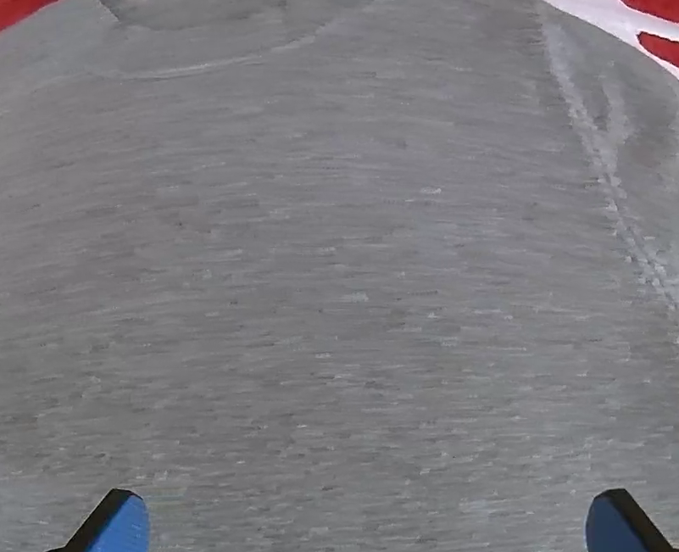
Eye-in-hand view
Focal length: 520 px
| point (520, 203) z distance from camera | 192mm |
| est. distance point (671, 524) to point (548, 529) | 52mm |
| estimated 3D distance, point (27, 473) to point (35, 44) | 214mm |
| point (161, 398) depth (from camera) | 171mm |
| range point (161, 398) to point (25, 246) | 94mm |
| estimated depth of point (35, 44) | 227mm |
